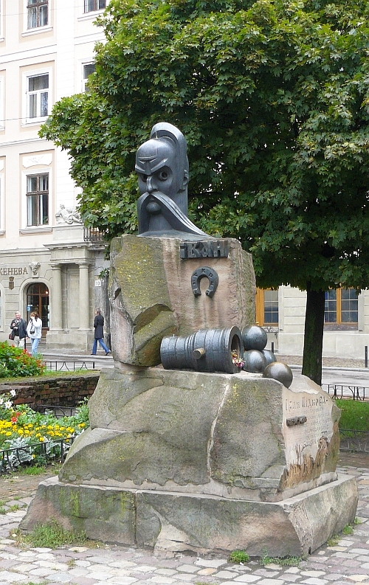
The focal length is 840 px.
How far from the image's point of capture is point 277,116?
11328mm

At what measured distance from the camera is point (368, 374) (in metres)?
22.8

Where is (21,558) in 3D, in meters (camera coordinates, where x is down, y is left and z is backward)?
(2.00, 1.23, -6.33)

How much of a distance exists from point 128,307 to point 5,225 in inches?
1143

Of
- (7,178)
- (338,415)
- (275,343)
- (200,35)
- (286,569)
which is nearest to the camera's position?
(286,569)

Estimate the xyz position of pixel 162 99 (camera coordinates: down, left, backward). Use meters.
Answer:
(-2.60, 0.29, -11.33)

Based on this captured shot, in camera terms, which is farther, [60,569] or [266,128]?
[266,128]

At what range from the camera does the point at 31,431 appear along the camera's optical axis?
1049cm

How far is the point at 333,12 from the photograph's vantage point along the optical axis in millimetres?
12008

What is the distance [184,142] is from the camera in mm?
7836

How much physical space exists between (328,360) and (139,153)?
20106 millimetres

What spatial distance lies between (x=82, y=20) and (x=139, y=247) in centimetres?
2739

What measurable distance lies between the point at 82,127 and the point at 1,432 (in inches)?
224

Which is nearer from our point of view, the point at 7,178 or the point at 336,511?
the point at 336,511

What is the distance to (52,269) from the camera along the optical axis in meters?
33.5

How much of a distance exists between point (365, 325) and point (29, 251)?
1435 cm

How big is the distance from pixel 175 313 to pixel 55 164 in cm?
2705

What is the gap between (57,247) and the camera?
32625 mm

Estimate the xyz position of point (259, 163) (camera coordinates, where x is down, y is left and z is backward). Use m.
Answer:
(-1.78, -1.03, -11.58)

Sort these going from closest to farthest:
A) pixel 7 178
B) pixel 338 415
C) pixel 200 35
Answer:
pixel 338 415
pixel 200 35
pixel 7 178

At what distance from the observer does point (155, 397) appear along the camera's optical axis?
6832 millimetres

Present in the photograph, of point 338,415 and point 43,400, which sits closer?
point 338,415

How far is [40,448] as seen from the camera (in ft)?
32.8
